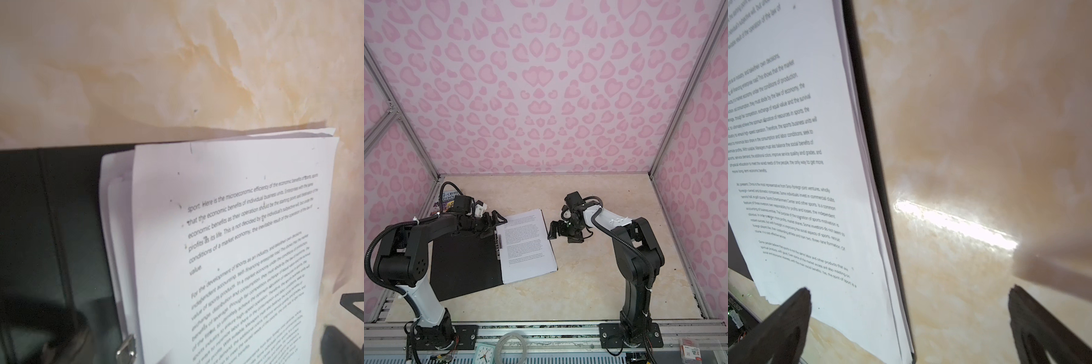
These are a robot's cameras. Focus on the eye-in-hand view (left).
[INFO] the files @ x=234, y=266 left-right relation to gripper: right
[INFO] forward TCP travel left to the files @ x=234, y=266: 0.058 m
